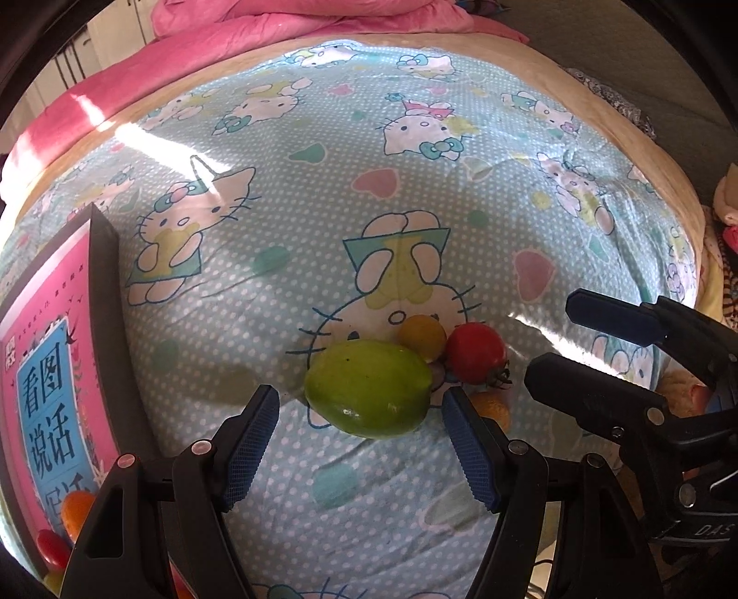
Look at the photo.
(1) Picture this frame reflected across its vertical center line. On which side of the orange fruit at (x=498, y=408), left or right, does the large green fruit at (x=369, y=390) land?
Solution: right
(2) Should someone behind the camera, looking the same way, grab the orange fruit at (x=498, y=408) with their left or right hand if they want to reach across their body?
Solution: left
